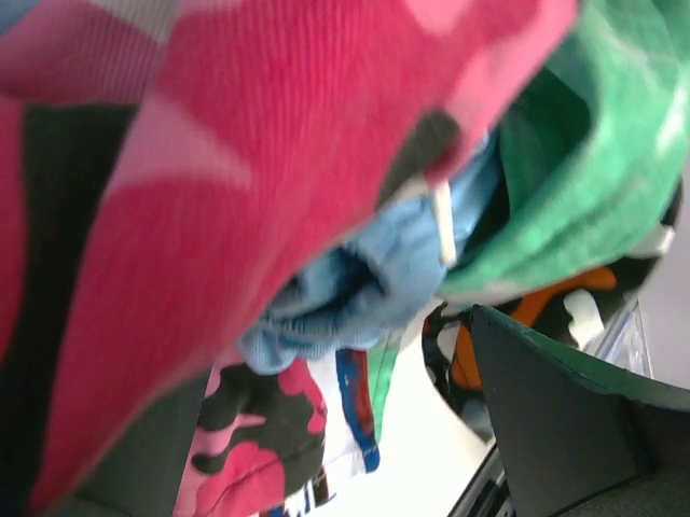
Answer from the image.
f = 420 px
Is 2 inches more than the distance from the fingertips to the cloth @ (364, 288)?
Yes
